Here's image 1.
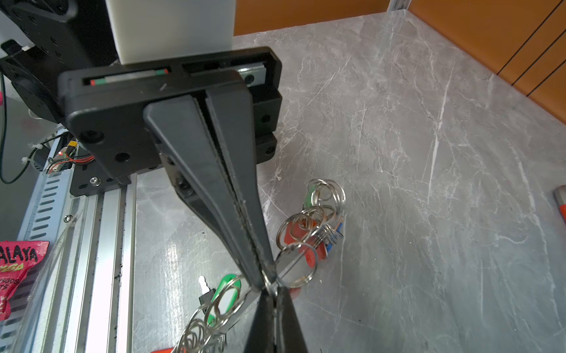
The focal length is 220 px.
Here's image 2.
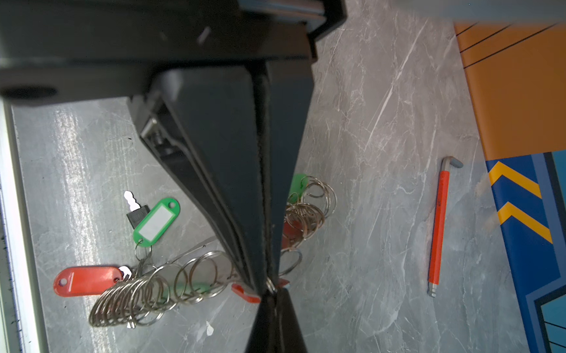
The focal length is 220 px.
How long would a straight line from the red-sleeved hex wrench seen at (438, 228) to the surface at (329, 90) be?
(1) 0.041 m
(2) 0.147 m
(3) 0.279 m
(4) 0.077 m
3
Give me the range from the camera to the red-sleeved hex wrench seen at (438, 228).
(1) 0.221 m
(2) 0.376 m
2
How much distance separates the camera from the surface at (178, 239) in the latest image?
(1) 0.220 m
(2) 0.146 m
1
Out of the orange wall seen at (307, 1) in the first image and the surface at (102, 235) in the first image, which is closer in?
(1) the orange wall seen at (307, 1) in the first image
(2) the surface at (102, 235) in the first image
2
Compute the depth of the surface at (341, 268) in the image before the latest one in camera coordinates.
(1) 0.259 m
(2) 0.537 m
1
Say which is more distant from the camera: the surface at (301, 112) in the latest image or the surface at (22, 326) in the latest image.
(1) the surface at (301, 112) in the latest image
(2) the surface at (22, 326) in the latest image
2
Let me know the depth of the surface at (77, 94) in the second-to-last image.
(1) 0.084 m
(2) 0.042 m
1
